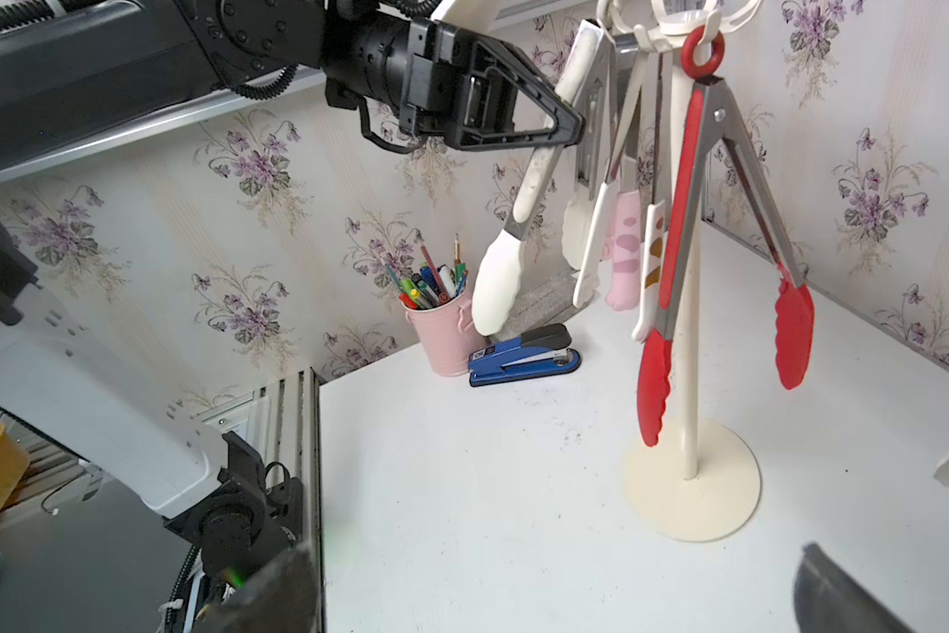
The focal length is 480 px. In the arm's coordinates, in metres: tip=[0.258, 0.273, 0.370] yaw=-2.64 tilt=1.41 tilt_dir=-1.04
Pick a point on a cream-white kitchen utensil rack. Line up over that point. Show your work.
Cream-white kitchen utensil rack: at (690, 489)
Going straight down, the gripper lands: below the picture
Gap right in the picture ≈ 0.084 m
Gap up in the picture ≈ 0.254 m
Picture right, in the arm's axes = (cos(yaw), sin(yaw)) = (cos(-2.64), sin(-2.64)) = (-0.877, -0.481)
Picture up, in the arm's axes = (-sin(yaw), cos(yaw)) = (0.481, -0.877)
Move = gap right × picture right + gap up × picture up = 0.084 × (-0.877, -0.481) + 0.254 × (0.481, -0.877) = (0.049, -0.263) m
New position = tip + move = (0.258, 0.273) + (0.049, -0.263) = (0.307, 0.010) m
Length of the move = √(0.049² + (-0.263)²) = 0.268 m
Lined up before moving (within 0.02 m)? 0.268 ≥ 0.02, so no
